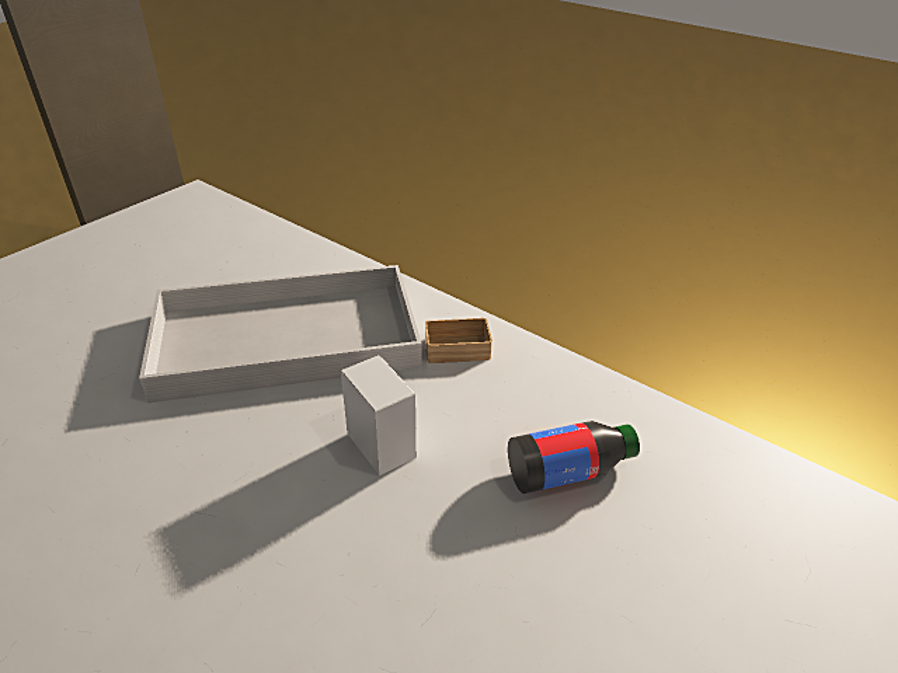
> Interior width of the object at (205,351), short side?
14.3 centimetres.
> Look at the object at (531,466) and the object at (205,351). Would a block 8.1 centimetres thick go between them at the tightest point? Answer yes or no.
Yes.
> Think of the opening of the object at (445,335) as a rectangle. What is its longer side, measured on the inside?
6.5 centimetres.
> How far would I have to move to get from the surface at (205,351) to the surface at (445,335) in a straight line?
26.0 centimetres.
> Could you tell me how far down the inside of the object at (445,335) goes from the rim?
2.3 centimetres.
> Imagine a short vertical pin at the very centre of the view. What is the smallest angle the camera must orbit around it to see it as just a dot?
51°.
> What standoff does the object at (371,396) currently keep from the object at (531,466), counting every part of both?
8.2 centimetres.
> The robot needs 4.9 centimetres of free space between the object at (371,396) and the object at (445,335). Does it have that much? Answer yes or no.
Yes.
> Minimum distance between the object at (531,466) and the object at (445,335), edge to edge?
14.1 centimetres.
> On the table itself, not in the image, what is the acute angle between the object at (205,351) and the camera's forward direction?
77°.
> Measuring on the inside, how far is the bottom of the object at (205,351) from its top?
2.9 centimetres.
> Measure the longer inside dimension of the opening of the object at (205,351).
26.7 centimetres.
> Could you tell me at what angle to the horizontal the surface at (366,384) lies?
0°.
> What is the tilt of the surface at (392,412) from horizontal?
89°.
